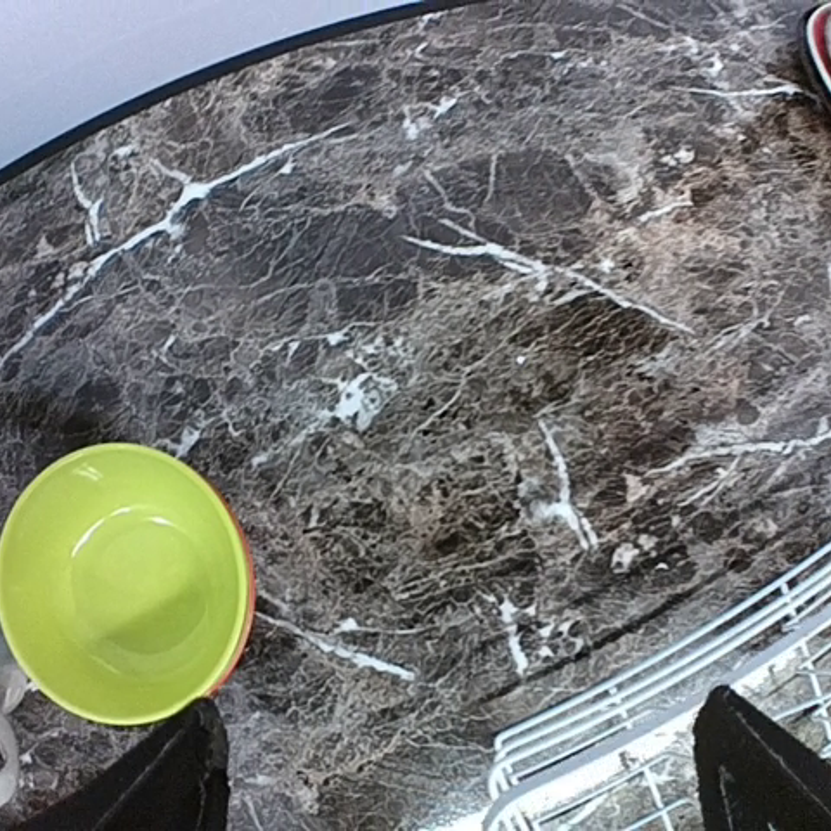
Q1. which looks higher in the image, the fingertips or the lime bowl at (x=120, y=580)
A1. the lime bowl at (x=120, y=580)

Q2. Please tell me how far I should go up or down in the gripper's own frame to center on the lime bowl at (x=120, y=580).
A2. 0.076 meters down

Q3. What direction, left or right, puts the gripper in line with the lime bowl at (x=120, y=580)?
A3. left

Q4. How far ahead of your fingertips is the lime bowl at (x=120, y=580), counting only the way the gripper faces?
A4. 0.121 meters

